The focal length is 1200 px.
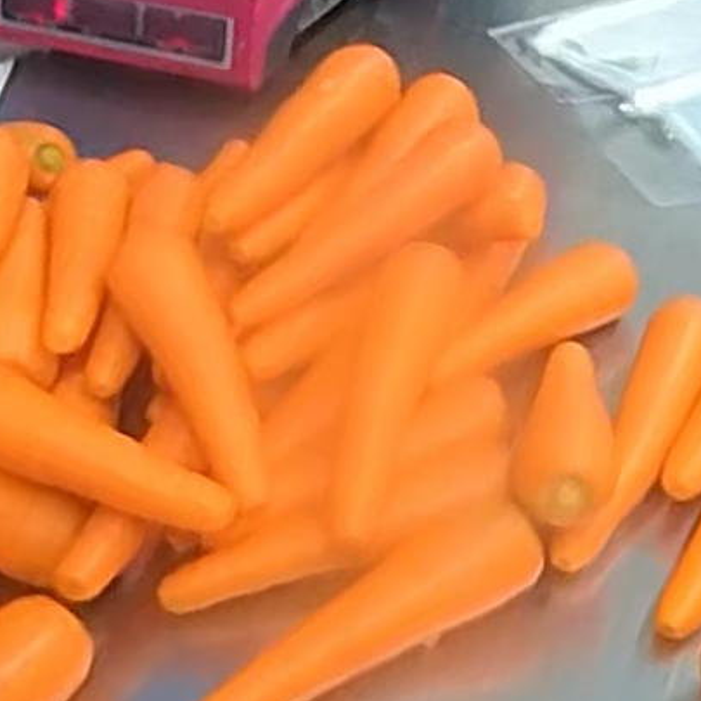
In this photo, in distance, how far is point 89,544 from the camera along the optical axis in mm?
596

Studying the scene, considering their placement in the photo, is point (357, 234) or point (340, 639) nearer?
point (340, 639)

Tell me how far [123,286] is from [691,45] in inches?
22.08

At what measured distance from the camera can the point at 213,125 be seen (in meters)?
1.050

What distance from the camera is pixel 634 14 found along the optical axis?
1.040m

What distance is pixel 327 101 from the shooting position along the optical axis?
72.4 cm

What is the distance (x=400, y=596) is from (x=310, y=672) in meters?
0.050

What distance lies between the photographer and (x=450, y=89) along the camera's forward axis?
0.758 m

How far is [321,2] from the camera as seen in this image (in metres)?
1.062

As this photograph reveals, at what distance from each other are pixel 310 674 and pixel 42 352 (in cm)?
22.7

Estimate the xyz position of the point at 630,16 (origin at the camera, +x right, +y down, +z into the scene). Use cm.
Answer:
(24.9, -29.8, 103.4)

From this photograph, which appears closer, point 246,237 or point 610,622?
point 610,622

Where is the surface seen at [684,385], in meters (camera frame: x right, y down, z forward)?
(0.182, 0.019, 0.634)

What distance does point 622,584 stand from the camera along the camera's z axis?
1.951 ft

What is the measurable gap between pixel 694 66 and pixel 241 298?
0.494 m

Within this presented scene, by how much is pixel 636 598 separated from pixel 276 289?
0.823 ft

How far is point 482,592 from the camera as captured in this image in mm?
552

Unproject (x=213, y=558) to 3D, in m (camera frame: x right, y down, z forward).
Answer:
(-0.064, 0.100, 0.605)

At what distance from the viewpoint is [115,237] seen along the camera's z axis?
718mm

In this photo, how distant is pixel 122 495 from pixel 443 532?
0.156m

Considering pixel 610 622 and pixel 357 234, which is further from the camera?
pixel 357 234
